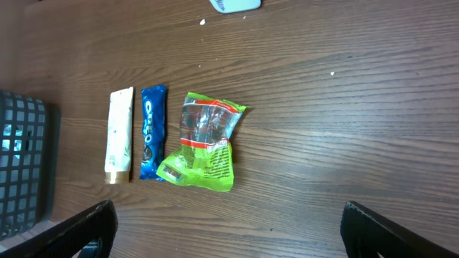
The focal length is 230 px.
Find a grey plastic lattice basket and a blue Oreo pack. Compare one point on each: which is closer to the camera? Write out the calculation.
Grey plastic lattice basket: at (29, 117), depth ≈ 58.1 cm
Blue Oreo pack: at (153, 94), depth ≈ 47.4 cm
Comparison: 47.4 < 58.1
Answer: blue Oreo pack
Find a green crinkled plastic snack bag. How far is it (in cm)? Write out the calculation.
Pixel: (198, 165)
Opposite edges: (193, 185), (212, 99)
Apparent size = sqrt((212 - 193)^2 + (185 - 99)^2) = 88 px
Real size ≈ 14.9 cm
Depth = focal length * real size / apparent size = 230 * 14.9 / 88 = 38.9 cm
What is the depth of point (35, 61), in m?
0.748
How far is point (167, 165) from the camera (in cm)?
40.3
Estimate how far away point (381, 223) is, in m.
0.072
